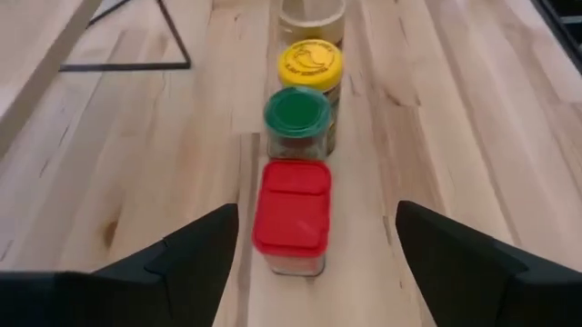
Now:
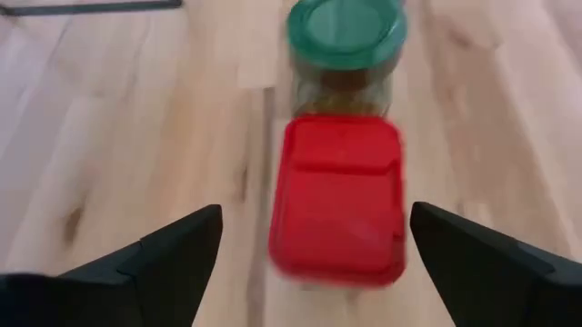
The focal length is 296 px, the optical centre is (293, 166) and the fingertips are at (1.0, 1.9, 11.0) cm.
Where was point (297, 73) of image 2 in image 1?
[269, 135]
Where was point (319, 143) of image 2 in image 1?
[283, 177]
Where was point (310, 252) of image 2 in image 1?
[275, 239]
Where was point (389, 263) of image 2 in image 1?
[318, 244]
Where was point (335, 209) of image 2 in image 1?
[291, 215]
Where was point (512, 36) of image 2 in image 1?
[429, 100]
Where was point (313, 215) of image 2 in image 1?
[278, 218]
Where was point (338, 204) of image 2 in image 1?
[292, 212]
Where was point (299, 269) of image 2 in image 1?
[269, 246]
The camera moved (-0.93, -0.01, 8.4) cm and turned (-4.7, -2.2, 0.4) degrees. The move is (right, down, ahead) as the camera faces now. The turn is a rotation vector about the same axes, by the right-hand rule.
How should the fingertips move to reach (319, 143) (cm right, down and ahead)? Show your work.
In image 1: (283, 177)
Lens distortion: small
With the camera's turn undone = (283, 177) rotated by (4.7, 2.2, -0.4) degrees = (294, 153)
Parallax in x = 294 - 319 = -25 px
Pixels from centre = 294 - 293 = 1 px
Depth = (focal length × move right - pixels from centre × move ahead) / parallax = (296 × (-0.93) - 1 × 8.4) / (-25) = (-275.28 - 8.4) / (-25) = -283.68 / (-25) = 11.3 cm
Right of the camera = (x - centre x) × depth / focal length = (319 - 293) × 11.3 / 296 = 1.0 cm
Down from the camera = (y - centre y) × depth / focal length = (143 - 166) × 11.3 / 296 = -0.9 cm
From the fingertips = (right, down, depth) - fingertips = (1.0, -0.9, 11.3) - (1.0, 1.9, 11.0) = (0.0, -2.8, 0.3) cm
Between the fingers? no
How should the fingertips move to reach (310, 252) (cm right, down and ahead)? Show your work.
In image 1: (275, 239)
Lens distortion: small
With the camera's turn undone = (275, 239) rotated by (4.7, 2.2, -0.4) degrees = (287, 214)
Parallax in y = 214 - 252 = -38 px
Pixels from centre = 214 - 166 = 48 px
Depth = (focal length × move down - pixels from centre × move ahead) / parallax = (296 × (-0.01) - 48 × 8.4) / (-38) = (-2.96 - 403.2) / (-38) = -406.16 / (-38) = 10.7 cm
Right of the camera = (x - centre x) × depth / focal length = (310 - 293) × 10.7 / 296 = 0.6 cm
Down from the camera = (y - centre y) × depth / focal length = (252 - 166) × 10.7 / 296 = 3.1 cm
From the fingertips = (right, down, depth) - fingertips = (0.6, 3.1, 10.7) - (1.0, 1.9, 11.0) = (-0.4, 1.2, -0.3) cm
Between the fingers? maybe
